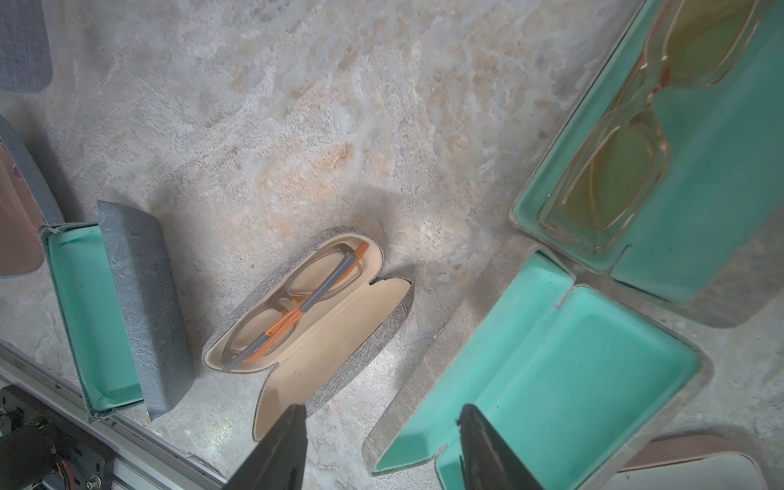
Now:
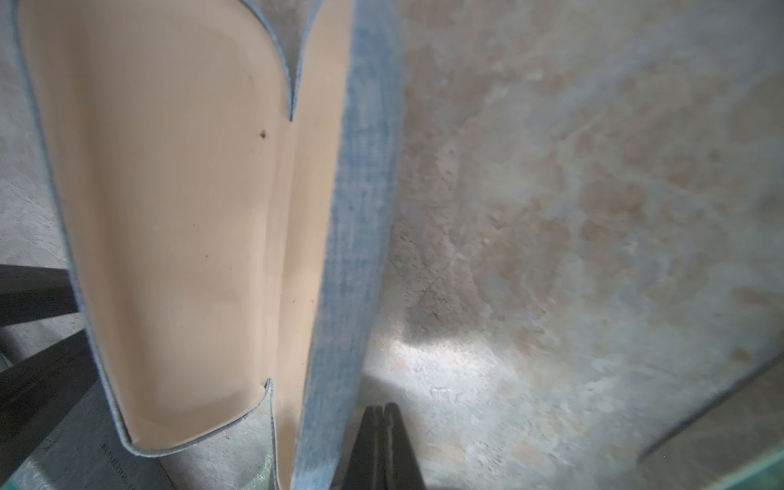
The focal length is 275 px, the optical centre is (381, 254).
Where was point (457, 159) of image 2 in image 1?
[426, 47]
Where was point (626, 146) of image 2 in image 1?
[495, 37]
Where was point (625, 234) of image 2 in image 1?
[498, 76]
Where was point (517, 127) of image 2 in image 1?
[452, 30]
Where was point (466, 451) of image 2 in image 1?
[424, 229]
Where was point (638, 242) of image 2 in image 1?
[503, 80]
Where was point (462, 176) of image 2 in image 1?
[427, 55]
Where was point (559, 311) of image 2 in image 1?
[472, 121]
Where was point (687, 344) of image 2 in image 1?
[528, 129]
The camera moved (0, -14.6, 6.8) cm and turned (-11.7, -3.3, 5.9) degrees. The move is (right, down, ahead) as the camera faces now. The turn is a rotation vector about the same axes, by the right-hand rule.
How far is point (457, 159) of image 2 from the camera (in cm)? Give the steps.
In image 1: (426, 47)
Lens distortion: small, but non-square pixels can throw off triangulation
Depth ≈ 9.1 cm
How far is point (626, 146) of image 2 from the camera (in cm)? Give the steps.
In image 1: (495, 37)
Lens distortion: small, but non-square pixels can throw off triangulation
Depth ≈ 7.6 cm
